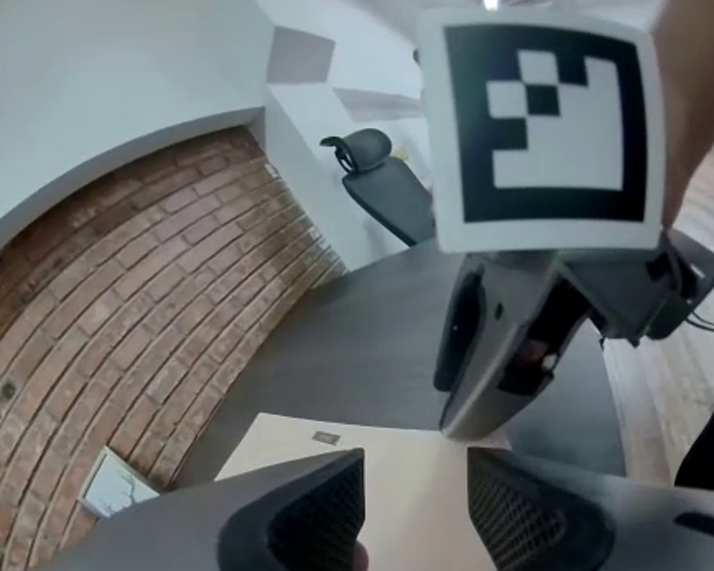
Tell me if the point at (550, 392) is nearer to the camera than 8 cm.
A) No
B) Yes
A) No
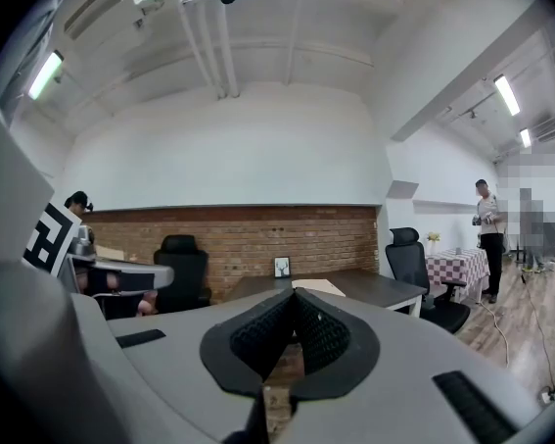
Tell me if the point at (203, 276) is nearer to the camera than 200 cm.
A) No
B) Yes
B) Yes
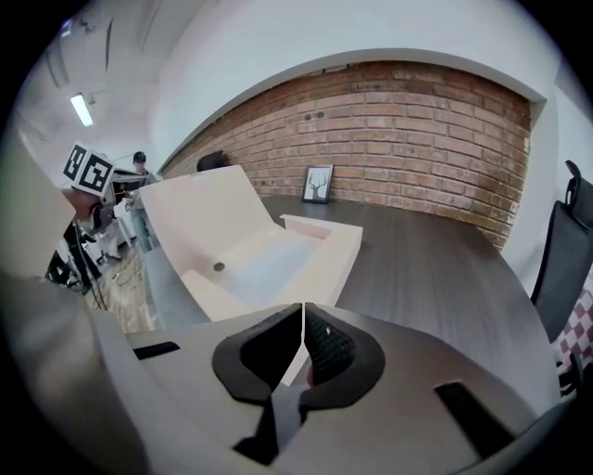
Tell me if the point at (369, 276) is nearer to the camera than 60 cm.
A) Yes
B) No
A) Yes
